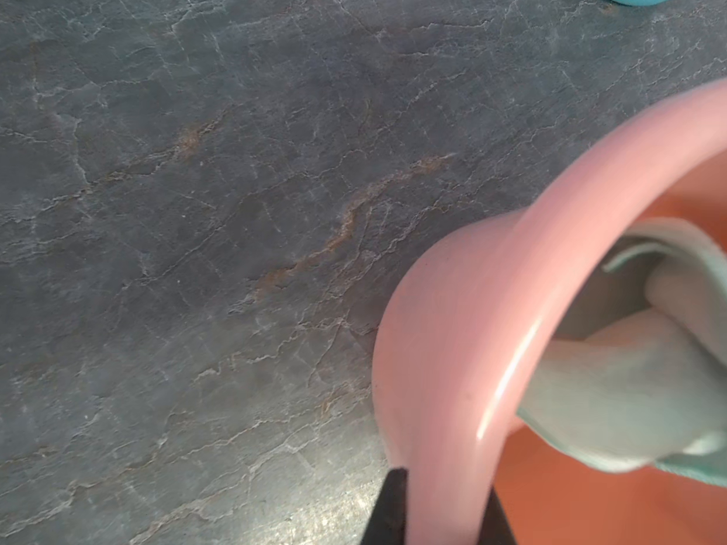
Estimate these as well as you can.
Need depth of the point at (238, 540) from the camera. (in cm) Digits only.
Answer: 25.9
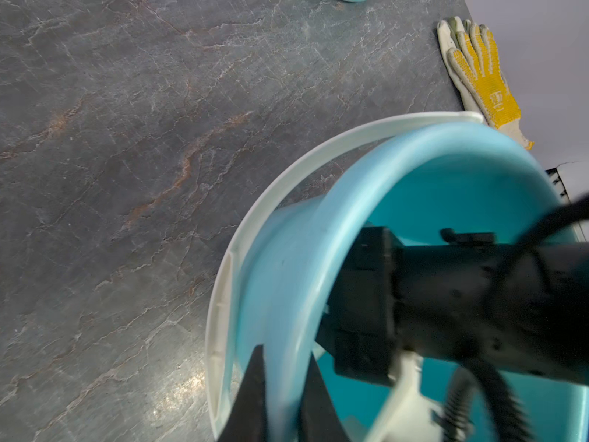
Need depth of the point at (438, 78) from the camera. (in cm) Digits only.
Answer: 43.4
